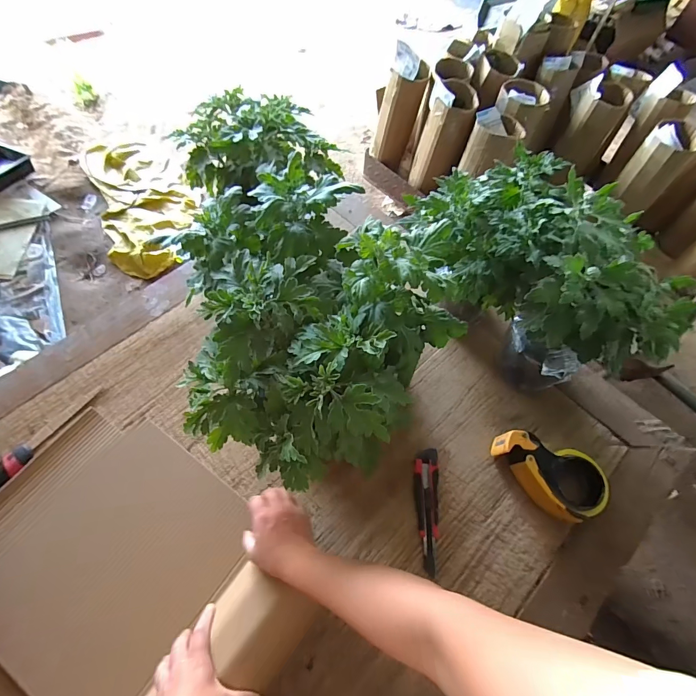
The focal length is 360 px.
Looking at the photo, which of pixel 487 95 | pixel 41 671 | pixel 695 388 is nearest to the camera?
pixel 41 671

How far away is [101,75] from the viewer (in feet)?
6.195

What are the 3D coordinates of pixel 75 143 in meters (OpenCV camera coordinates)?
(-1.289, -0.963, 1.739)

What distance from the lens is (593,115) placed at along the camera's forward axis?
97.9 cm

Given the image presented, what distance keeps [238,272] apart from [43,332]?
132.2 cm

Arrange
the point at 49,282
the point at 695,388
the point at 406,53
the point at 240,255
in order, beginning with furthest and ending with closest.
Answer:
1. the point at 695,388
2. the point at 49,282
3. the point at 406,53
4. the point at 240,255

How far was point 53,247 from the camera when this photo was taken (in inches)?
59.06

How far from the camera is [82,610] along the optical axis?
1.777 feet

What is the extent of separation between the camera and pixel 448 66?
100.3 cm

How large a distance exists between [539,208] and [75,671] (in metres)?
0.909

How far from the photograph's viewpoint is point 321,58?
2.203 m

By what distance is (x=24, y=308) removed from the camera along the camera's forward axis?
136.4cm

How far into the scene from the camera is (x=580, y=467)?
594 millimetres

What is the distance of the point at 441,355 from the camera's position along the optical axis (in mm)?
730

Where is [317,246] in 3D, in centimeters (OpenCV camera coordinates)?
(-4.3, -14.2, 51.1)

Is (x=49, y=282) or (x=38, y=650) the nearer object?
(x=38, y=650)

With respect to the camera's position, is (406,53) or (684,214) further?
(684,214)

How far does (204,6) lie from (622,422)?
107.70 inches

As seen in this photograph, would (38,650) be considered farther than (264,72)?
No

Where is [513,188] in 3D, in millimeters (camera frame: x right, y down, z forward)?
(251, -241, 550)

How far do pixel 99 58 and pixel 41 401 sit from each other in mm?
2118

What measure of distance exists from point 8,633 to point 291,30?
114.81 inches

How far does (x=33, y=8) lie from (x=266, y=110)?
6.562 ft
